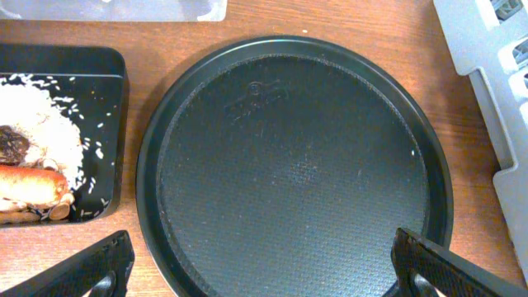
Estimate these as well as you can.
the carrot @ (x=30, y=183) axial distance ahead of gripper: 0.139 m
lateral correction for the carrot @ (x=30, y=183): Left
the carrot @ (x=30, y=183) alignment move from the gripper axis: Left: 0.221 m, then down: 0.067 m
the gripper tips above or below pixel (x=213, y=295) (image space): Above
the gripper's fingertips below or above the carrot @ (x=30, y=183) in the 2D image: Below
